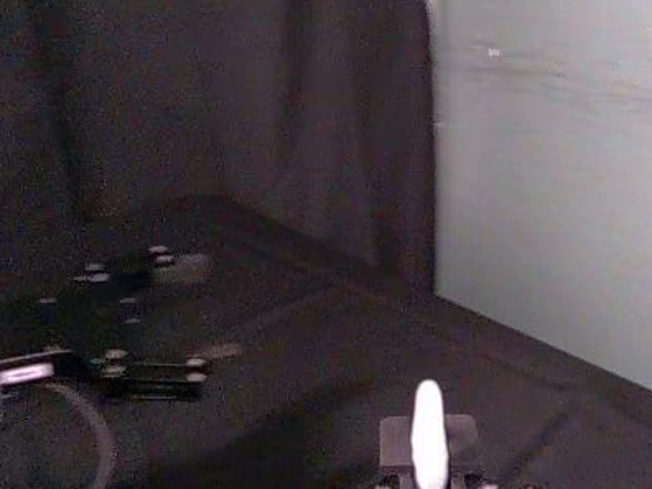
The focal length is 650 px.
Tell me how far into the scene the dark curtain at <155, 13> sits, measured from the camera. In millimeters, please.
778mm
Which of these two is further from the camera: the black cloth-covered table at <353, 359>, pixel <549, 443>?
The black cloth-covered table at <353, 359>
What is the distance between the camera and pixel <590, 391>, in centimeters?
47.8cm
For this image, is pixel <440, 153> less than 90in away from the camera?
Yes
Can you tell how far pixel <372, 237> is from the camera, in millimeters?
999mm
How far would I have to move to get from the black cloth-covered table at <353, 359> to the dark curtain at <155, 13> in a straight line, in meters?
0.496m
